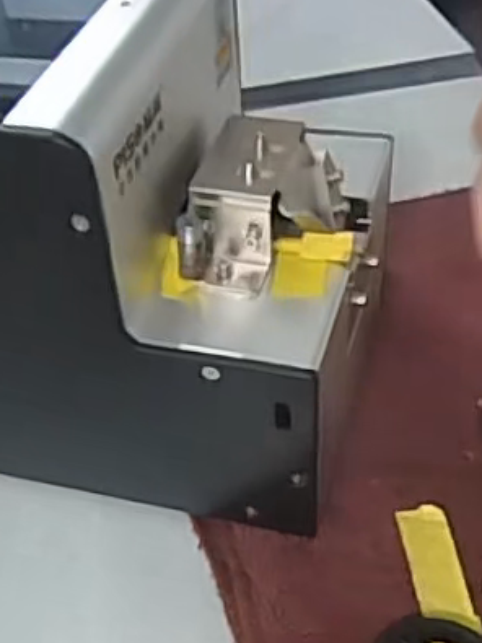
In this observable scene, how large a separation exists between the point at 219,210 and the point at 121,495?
0.104m

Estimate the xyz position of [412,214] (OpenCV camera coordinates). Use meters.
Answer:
(0.076, -0.047, 0.424)

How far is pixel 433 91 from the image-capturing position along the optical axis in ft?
1.762

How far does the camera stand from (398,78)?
1.780ft

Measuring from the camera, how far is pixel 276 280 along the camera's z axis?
0.292 metres

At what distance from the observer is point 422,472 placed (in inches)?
12.22

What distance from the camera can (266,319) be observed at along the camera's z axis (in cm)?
26.9

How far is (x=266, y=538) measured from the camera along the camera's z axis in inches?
11.67

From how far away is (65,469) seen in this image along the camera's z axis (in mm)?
316

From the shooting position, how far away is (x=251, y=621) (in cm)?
27.3

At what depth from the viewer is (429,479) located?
0.308 m

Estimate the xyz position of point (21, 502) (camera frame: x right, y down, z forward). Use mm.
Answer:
(-76, 63, 315)

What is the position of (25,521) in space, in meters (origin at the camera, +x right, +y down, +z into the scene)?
(-0.074, 0.069, 0.310)
